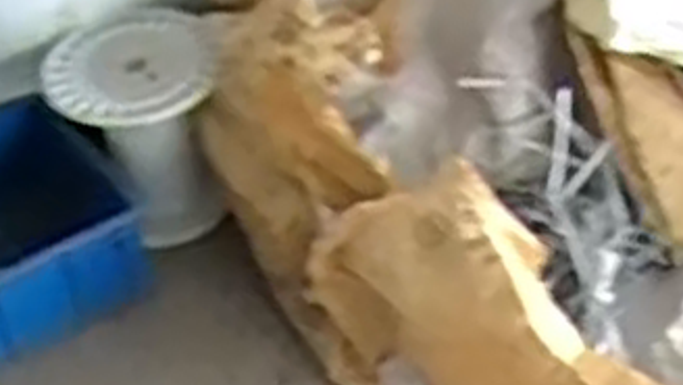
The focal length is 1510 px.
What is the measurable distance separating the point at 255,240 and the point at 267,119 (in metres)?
0.152

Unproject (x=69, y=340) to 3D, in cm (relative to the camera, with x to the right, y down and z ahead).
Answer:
(-29.7, 16.2, 169.5)

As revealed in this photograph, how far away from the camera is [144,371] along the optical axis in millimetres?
1681

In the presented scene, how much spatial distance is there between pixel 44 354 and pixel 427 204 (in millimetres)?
458

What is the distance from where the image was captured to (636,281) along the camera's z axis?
172.6 centimetres

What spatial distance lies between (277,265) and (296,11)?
0.289 m

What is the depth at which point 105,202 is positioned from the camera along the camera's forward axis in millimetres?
1805

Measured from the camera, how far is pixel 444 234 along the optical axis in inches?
61.45

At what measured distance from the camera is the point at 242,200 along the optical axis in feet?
5.783

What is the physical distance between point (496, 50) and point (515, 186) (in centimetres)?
18.5

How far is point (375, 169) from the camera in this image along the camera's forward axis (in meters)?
1.680

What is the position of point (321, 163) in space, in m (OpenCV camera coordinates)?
(-0.022, -0.033, 1.710)

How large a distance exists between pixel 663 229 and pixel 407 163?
320 mm

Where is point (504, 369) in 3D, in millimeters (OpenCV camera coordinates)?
(164, 178, 1511)

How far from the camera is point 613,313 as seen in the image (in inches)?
67.15

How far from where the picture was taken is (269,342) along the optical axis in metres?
1.739

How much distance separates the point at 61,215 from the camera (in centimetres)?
181.5

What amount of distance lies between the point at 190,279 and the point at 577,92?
49.5cm

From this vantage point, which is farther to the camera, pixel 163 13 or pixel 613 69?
pixel 163 13
